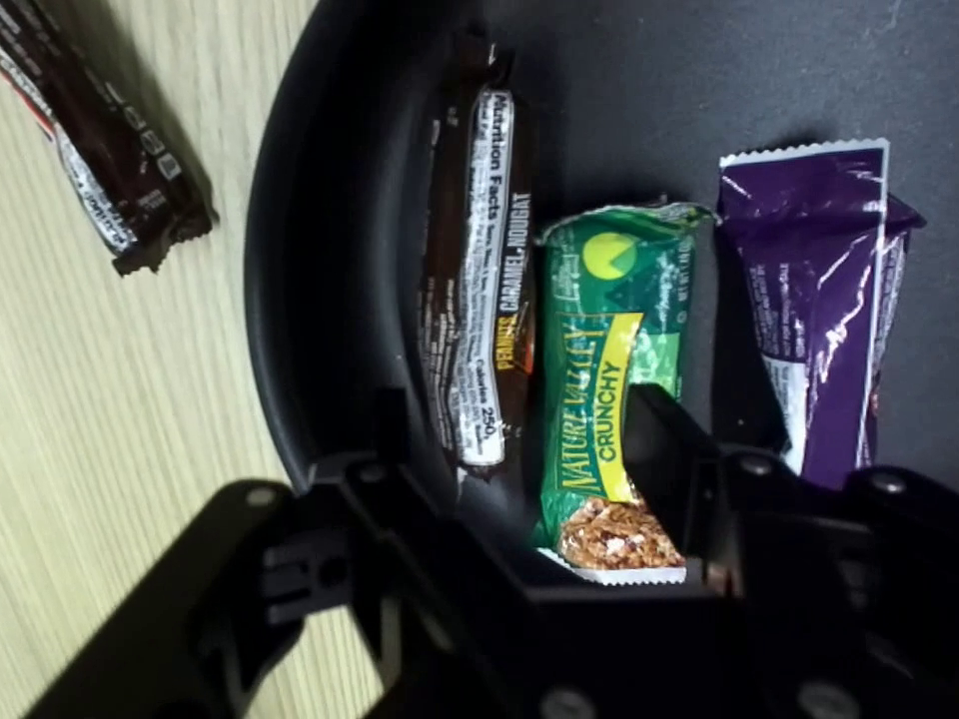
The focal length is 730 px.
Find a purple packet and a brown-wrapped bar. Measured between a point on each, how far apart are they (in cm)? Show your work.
Purple packet: at (820, 280), depth: about 19.3 cm
Brown-wrapped bar: at (91, 140), depth: about 21.5 cm
Offset in the image plane: about 20.6 cm
Depth offset = 21.5 - 19.3 = 2.2 cm
Straight-line distance = sqrt(offset in the image plane^2 + depth offset^2) = sqrt(20.6^2 + 2.2^2) = 20.7 cm
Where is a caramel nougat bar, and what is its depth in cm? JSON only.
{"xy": [480, 280], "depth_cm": 21.3}
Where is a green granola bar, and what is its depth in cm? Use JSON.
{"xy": [604, 300], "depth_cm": 21.1}
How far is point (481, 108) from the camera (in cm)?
19.6
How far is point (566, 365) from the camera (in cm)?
22.4
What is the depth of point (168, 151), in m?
0.233
